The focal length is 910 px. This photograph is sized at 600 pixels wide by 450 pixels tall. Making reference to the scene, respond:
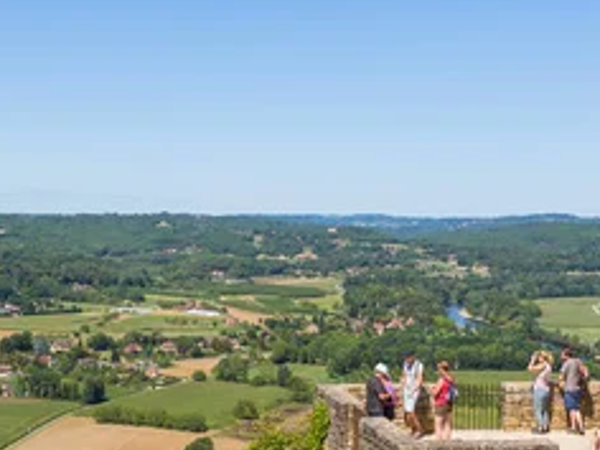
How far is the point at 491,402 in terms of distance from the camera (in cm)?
1709

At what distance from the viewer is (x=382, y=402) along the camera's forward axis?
47.6 feet

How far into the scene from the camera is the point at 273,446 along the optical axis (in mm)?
15955

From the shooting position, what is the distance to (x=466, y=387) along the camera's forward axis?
56.7ft

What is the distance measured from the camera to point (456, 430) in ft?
55.5

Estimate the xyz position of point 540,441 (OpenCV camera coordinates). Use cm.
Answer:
(304, 279, 1195)

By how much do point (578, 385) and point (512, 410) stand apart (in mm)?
1451

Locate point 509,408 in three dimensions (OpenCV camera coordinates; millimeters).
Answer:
(3734, 3337, 16806)

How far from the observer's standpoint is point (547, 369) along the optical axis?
623 inches

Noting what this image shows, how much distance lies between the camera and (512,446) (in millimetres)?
11736

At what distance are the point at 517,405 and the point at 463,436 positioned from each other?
1.40 m

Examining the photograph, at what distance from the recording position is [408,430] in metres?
13.4

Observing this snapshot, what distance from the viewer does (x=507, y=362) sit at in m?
79.0

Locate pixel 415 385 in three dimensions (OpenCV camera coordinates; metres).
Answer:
(1.75, 2.50, 14.27)
